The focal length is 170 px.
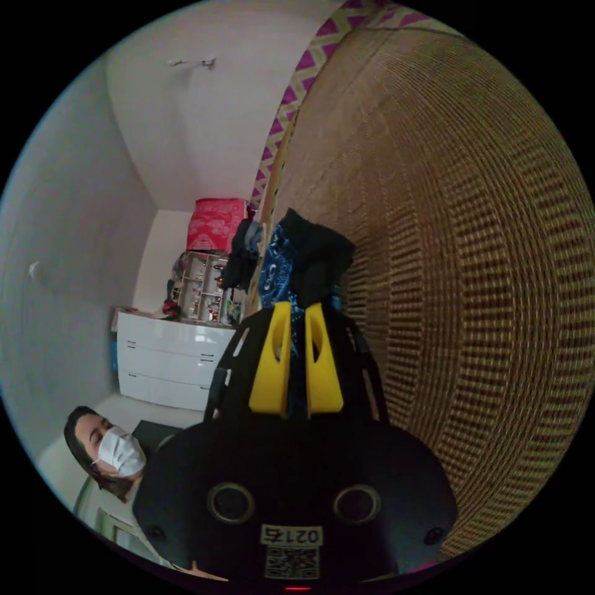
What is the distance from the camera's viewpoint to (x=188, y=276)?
11.077 feet

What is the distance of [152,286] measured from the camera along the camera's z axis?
3238 mm

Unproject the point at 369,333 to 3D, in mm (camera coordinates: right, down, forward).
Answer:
(95, 41, 210)

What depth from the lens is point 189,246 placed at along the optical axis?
3.148m

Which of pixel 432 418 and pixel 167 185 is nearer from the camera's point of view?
pixel 432 418

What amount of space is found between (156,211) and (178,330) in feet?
10.190

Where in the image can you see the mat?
(465, 248)

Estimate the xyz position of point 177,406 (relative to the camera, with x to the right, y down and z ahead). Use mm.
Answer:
(-2361, 2110, 2660)

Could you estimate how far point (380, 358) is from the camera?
18.6 cm

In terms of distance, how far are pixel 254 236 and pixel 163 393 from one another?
11.760 ft

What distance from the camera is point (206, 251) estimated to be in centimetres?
330.5

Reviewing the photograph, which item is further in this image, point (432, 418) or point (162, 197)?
point (162, 197)

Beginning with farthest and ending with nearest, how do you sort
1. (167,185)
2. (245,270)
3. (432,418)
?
(167,185) → (245,270) → (432,418)

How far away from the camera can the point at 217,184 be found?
267.8 centimetres

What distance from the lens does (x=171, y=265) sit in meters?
3.388

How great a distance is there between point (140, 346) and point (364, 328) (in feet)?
12.629

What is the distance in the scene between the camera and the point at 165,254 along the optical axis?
3.347 metres

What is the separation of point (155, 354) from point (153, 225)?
3087 millimetres
